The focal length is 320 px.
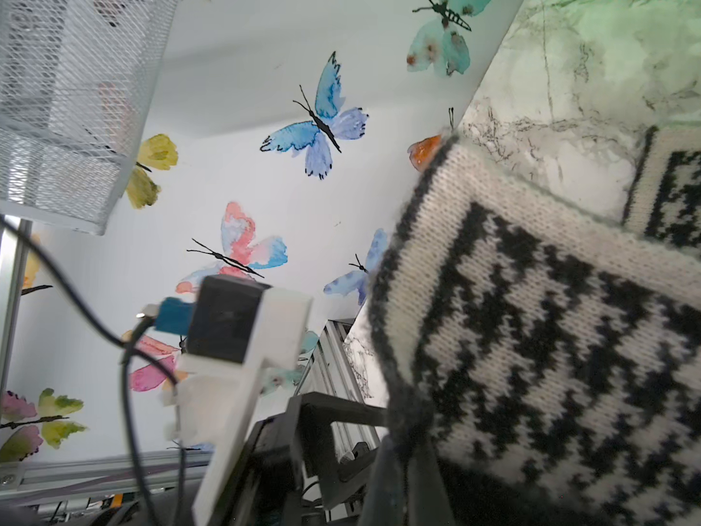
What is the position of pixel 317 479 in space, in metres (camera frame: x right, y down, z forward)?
(-0.017, 0.115, 0.185)

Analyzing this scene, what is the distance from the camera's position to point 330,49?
0.393 meters

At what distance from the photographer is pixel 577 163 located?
0.843 ft

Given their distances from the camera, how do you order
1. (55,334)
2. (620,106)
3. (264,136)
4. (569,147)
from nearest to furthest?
(620,106) → (569,147) → (264,136) → (55,334)

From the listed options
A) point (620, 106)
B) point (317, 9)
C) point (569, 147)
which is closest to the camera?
point (620, 106)

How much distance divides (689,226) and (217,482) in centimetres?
29.4

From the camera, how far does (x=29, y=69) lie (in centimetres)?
29.4

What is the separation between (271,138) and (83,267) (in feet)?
0.868

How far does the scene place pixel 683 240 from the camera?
18.2 cm

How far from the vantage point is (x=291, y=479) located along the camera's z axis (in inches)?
5.90

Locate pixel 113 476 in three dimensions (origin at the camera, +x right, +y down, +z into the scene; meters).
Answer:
(-0.350, 0.300, 0.533)

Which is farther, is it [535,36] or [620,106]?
[535,36]

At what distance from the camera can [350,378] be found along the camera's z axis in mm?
477

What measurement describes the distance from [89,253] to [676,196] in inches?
22.76

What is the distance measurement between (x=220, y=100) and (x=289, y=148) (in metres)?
0.088

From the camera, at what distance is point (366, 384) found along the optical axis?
441mm

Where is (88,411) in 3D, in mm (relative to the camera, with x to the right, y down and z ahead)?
(-362, 195, 506)

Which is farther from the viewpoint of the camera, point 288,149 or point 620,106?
point 288,149

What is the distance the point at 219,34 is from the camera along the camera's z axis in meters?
0.365

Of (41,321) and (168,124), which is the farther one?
(41,321)

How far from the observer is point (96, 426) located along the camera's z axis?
20.45 inches

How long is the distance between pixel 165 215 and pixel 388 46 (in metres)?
0.339

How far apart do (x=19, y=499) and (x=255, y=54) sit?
23.87 inches
